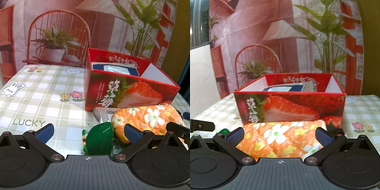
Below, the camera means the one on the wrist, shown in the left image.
**How far is the point at (45,102) from where the picture was taken? Write numbers in words.**
Thirty-one centimetres

**Guess how far the box at (127,93) is from the lens. Write numbers in words.**
Twenty-eight centimetres

**what's the real distance the point at (71,171) to the point at (71,101)
Write numbers in words.**
Thirty centimetres

**Work out how much farther the point at (119,47) lies from the camera than the point at (106,139) does. Write numbers in words.**
Forty-three centimetres

**So how far away from us is the pouch at (146,118) in this picture? Write numbers in words.**
Twenty-three centimetres

**What's the depth of the point at (71,101) in this frame? Write numbers in words.**
Thirty-three centimetres

**Is the point at (39,102) further away from the camera than the point at (71,171)?**
Yes

**I'm wondering how far the point at (119,47) is from the pouch at (146,118). Write numbers in words.**
Fifty-one centimetres

